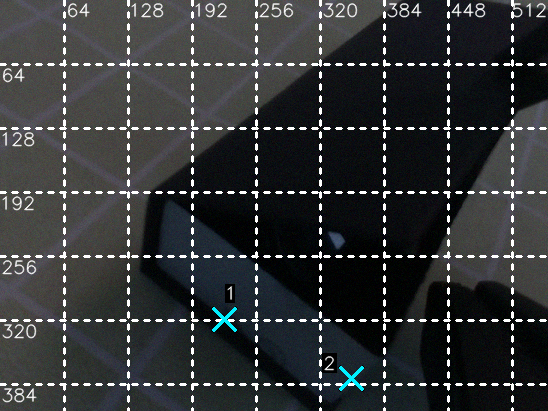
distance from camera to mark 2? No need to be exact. 12 cm.
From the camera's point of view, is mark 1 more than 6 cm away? Yep.
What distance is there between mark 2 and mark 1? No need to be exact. approx 4 cm
